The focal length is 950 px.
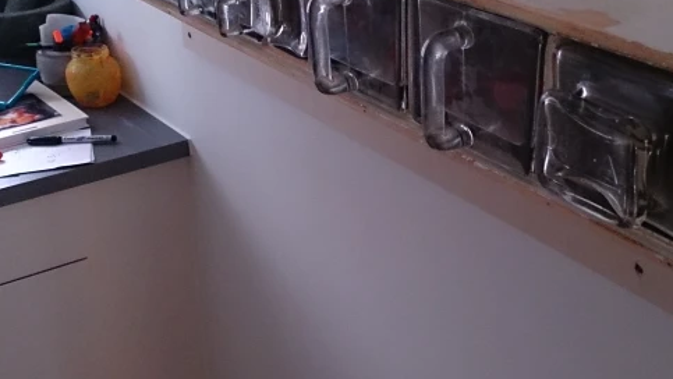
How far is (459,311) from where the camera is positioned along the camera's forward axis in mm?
1128

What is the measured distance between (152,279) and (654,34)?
4.62 ft

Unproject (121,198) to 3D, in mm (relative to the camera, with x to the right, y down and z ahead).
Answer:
(-385, 16, 1743)

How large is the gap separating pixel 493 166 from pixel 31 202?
3.74ft

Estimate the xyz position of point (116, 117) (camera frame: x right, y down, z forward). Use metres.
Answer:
(-0.42, -0.14, 1.84)

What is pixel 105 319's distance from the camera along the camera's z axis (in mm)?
1805

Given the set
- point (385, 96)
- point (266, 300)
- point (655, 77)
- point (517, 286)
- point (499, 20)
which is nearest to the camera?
point (655, 77)

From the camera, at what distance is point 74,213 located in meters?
1.71

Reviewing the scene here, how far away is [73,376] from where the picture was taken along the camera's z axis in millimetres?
1802

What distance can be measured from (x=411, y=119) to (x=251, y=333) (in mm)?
966

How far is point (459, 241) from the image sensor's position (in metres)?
1.09

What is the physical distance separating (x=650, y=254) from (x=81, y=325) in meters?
1.38

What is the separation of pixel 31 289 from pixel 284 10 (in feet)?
3.17

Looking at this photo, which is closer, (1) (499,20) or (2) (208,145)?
(1) (499,20)

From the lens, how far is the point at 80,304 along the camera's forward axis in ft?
5.81

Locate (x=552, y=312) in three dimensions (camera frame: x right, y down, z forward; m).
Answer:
(0.22, 0.13, 0.98)

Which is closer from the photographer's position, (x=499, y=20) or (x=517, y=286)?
(x=499, y=20)

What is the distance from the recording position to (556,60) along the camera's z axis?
2.05ft

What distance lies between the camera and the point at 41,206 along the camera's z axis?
1.67 m

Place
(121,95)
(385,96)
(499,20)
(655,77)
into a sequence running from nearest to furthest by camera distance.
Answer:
1. (655,77)
2. (499,20)
3. (385,96)
4. (121,95)

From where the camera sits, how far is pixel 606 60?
59 cm

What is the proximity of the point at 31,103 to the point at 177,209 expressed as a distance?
0.37m

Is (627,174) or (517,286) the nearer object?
(627,174)
